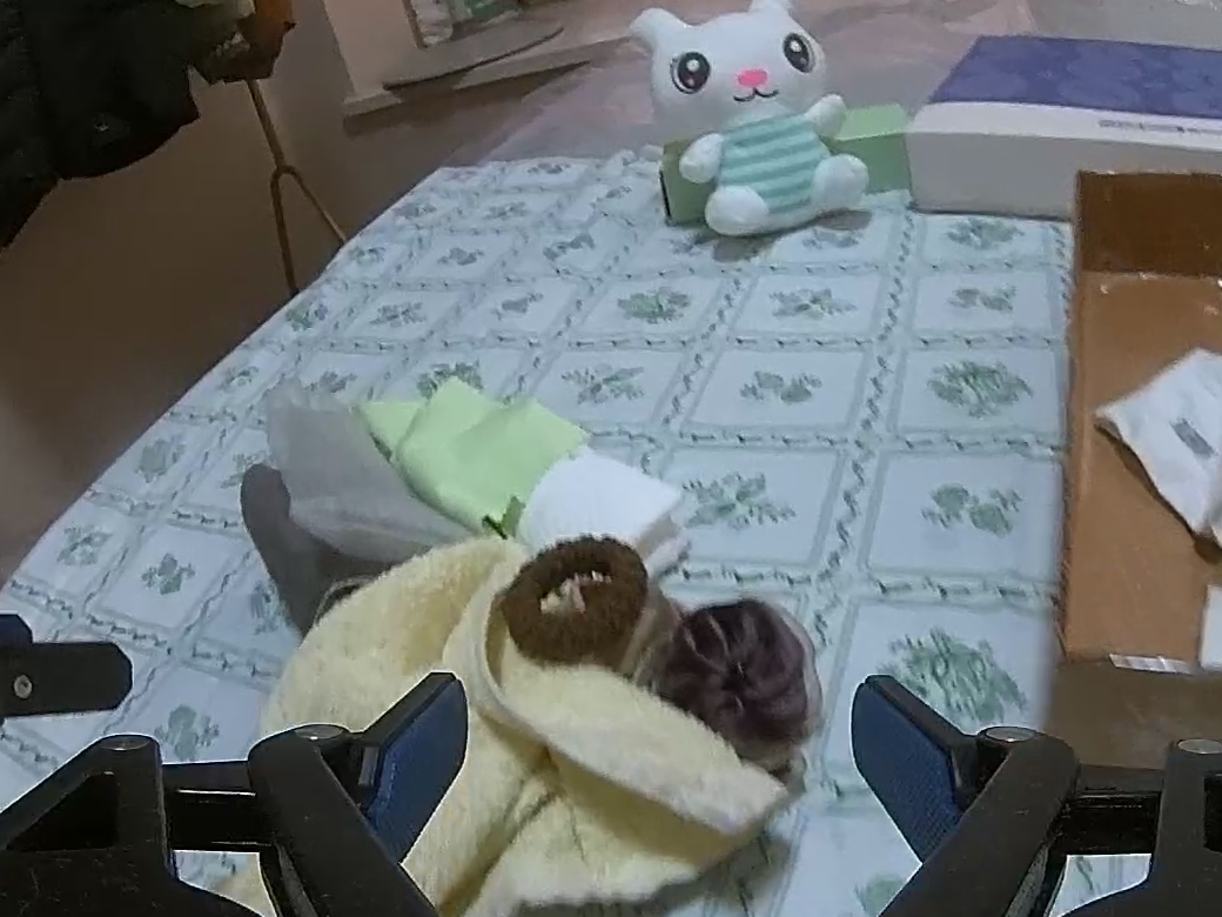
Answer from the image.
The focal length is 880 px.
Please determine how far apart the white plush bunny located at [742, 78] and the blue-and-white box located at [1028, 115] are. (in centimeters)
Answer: 19.3cm.
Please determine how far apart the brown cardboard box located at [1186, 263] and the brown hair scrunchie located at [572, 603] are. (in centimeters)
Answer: 38.8cm.
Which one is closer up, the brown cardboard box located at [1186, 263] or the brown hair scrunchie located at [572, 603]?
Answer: The brown hair scrunchie.
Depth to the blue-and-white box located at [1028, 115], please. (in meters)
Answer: 0.512m.
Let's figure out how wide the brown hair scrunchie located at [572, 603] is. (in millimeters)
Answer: 47mm.
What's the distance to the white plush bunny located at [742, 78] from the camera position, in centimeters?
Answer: 52.9cm.
